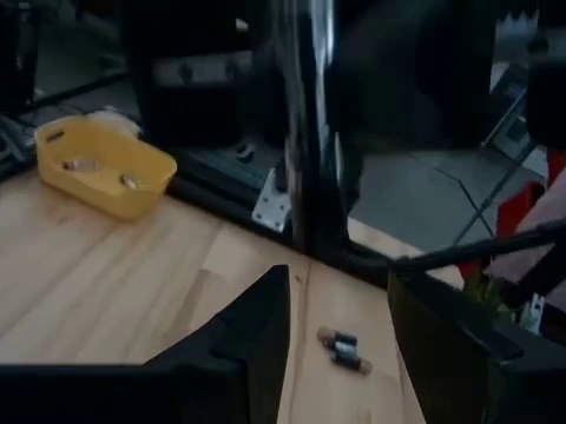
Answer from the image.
**Question:** Camera-to-yellow-orange tray at pixel (101, 165) range? No need to be exact.
**Answer:** Close to 548mm.

**Question:** What's the additional depth of point (116, 98) compared with point (113, 211)? No need to be exact.
**Answer:** Point (116, 98) is 2139mm farther back.

**Question:** Could you tell me how far apart the yellow-orange tray at pixel (101, 165) and point (521, 204) really are? No need to be exact.
**Answer:** That's roughly 1566mm.

**Question:** I want to know how far point (506, 280) is from the camera. No need to be exact.
**Answer:** The depth is 569mm.

**Question:** Is it the case that point (52, 210) lies farther from the camera than point (223, 233)? Write 1 for yes and 0 for no.
**Answer:** 0

**Question:** Give the depth of point (521, 204) relative to the camera. No need to be exact.
**Answer:** 1510mm or so.

**Question:** How far from the camera would you say point (511, 287) is? No need to be exact.
**Answer:** Its depth is about 565mm.

**Question:** How much is the distance from point (223, 233) to point (511, 287)? No need to be exact.
**Answer:** About 444mm apart.

